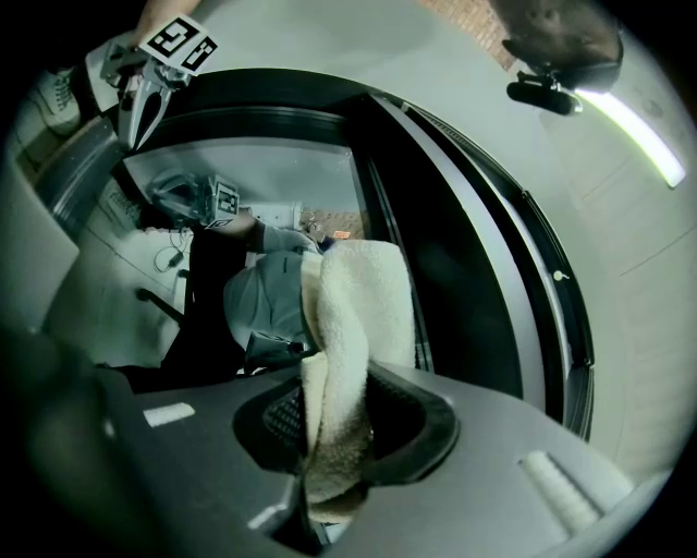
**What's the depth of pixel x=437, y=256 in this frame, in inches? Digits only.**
5.6

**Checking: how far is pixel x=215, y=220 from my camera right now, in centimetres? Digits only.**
29.1

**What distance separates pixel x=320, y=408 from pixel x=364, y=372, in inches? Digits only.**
1.4

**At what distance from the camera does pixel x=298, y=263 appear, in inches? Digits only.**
23.8

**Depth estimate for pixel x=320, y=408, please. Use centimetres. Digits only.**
8.6

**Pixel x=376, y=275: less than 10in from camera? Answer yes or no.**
Yes.

